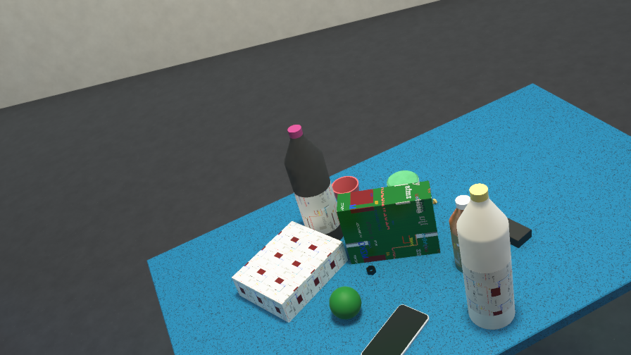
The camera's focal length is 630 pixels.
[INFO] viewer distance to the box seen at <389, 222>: 1.34 m.
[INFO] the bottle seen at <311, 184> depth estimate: 1.37 m.
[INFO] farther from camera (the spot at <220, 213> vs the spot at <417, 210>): The spot at <220, 213>.
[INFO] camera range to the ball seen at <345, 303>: 1.25 m.
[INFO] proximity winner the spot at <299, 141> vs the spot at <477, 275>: The spot at <477, 275>.
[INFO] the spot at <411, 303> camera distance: 1.29 m.
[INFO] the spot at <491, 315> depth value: 1.17 m.
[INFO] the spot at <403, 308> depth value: 1.27 m.
